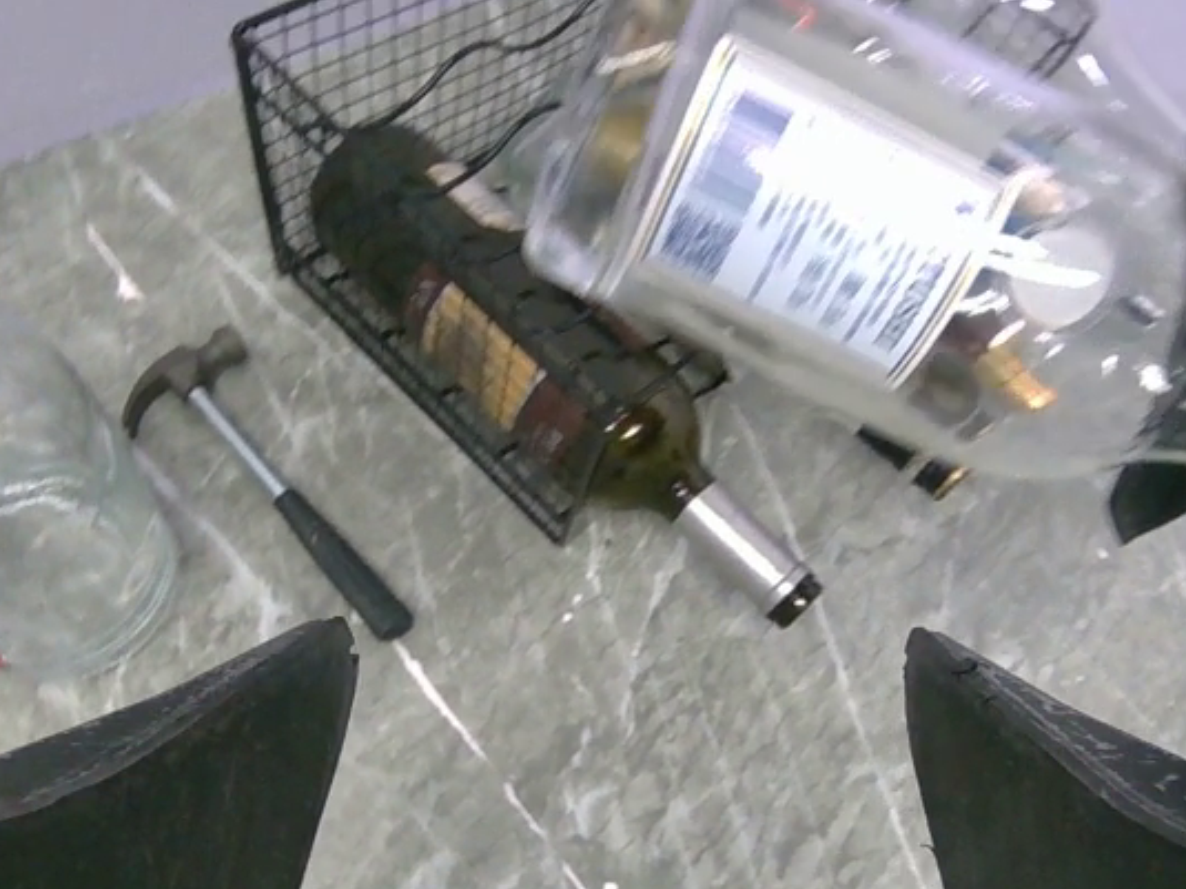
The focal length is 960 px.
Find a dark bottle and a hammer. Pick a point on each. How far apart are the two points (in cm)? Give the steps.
Dark bottle: at (428, 242), depth ≈ 41.3 cm
Hammer: at (187, 369), depth ≈ 42.9 cm
Gap across the image ≈ 12.5 cm
Depth gap = 42.9 - 41.3 = 1.6 cm
Distance = sqrt(gap across the image^2 + depth gap^2) = sqrt(12.5^2 + 1.6^2) = 12.6 cm
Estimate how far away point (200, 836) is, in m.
0.101
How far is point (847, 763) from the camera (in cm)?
45.5
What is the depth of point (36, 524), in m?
0.293
